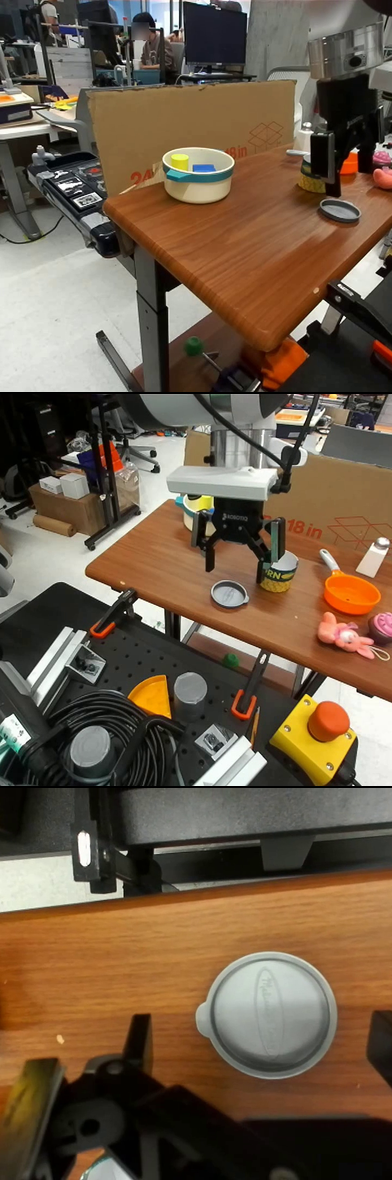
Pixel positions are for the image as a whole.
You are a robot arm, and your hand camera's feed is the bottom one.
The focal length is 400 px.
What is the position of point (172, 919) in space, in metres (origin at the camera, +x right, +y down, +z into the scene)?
(-0.013, -0.035, 0.213)

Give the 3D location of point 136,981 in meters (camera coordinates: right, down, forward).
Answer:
(-0.033, -0.001, 0.222)

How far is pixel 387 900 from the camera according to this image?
18.9cm

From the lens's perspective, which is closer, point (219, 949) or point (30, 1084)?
point (30, 1084)

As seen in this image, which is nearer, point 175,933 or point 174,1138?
point 174,1138

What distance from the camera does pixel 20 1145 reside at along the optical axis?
0.085 meters

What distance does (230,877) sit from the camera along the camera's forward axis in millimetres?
856

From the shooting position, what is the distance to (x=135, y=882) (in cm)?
30.8

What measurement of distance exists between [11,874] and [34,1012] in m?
0.912

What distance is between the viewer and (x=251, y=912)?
20.3cm

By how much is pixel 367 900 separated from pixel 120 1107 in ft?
0.498

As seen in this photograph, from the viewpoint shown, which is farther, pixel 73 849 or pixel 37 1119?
pixel 73 849

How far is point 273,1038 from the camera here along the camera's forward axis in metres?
0.206

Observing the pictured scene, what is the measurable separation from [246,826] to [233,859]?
2.050 feet

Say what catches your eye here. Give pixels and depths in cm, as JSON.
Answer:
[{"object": "lid", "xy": [271, 1014], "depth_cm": 20.5}]

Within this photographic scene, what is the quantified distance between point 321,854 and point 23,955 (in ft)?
2.312

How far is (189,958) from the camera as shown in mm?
214

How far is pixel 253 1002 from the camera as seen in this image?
0.206m
